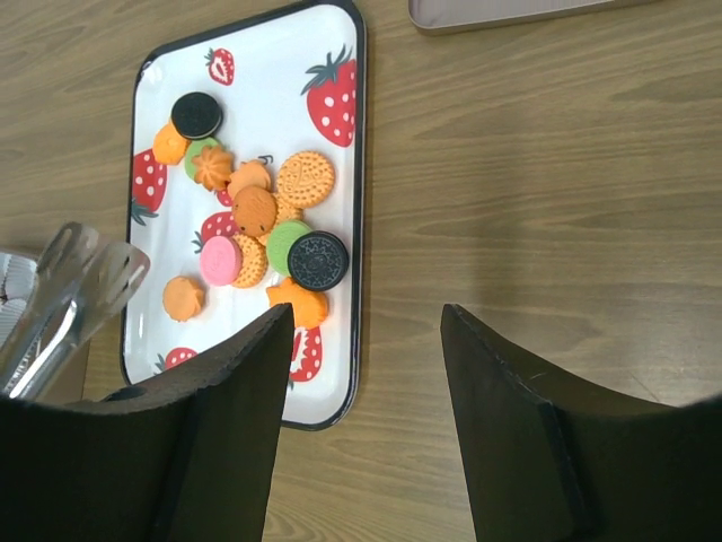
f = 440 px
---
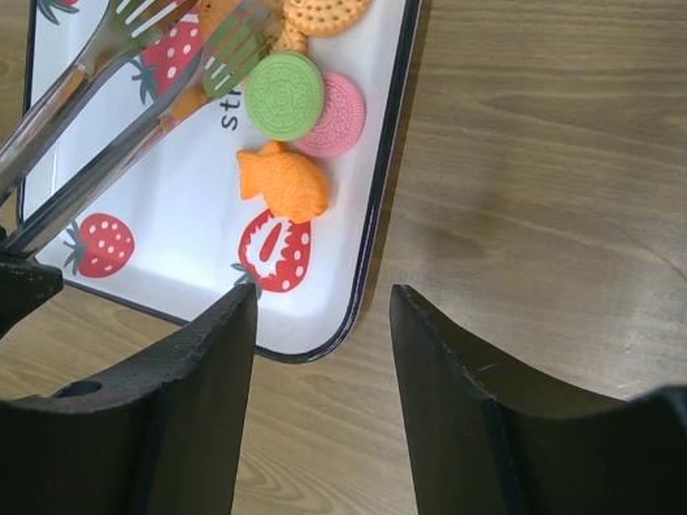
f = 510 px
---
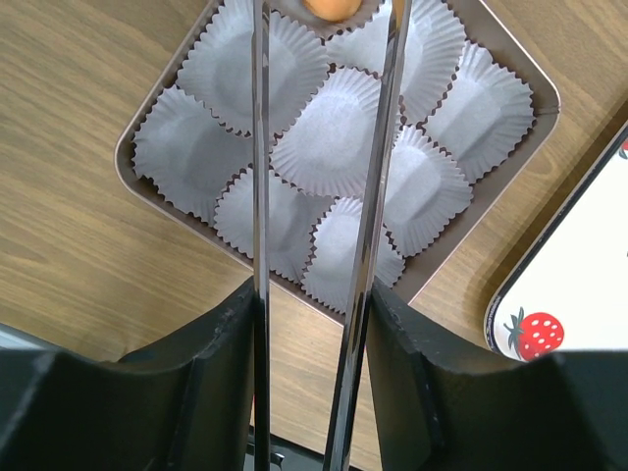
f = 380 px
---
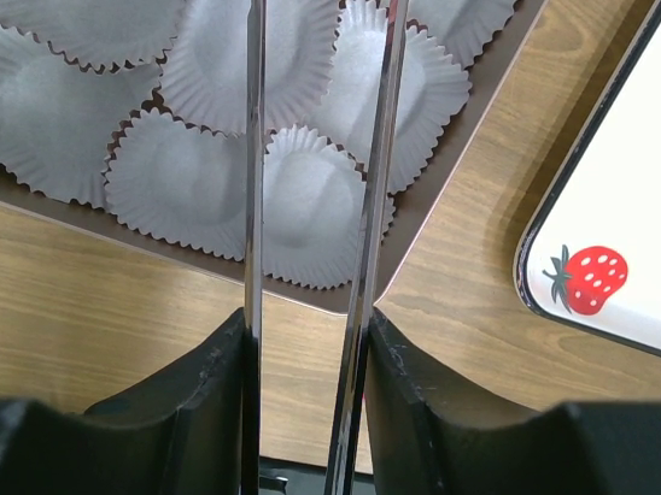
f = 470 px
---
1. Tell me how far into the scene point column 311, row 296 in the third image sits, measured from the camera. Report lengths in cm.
Approximately 25.8 cm.
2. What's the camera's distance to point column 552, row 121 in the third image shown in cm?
22.2 cm, roughly.
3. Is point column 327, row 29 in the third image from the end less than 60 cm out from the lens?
yes
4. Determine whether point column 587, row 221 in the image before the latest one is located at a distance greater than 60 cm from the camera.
no
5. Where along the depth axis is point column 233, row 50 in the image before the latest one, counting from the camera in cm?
Close to 21.4 cm.
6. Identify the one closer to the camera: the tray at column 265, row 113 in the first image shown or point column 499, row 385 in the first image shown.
The closer one is point column 499, row 385 in the first image shown.
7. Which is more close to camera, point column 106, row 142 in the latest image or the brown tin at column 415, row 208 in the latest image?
The nearer one is point column 106, row 142 in the latest image.
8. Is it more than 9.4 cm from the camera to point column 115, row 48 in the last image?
yes
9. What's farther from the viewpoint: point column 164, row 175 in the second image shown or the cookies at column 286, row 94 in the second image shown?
The more distant is point column 164, row 175 in the second image shown.
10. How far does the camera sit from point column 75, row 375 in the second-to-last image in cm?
Close to 4.0 cm.
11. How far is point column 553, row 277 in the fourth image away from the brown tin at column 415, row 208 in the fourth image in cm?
Looks like 13.3 cm.
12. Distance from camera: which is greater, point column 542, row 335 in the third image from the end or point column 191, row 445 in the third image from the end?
Point column 542, row 335 in the third image from the end is deeper.
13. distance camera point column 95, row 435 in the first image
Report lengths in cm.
About 4.7 cm from the camera.
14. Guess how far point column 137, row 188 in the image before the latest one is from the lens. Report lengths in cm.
Maybe 21.4 cm.
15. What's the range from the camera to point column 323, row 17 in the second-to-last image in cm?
21.2 cm from the camera.
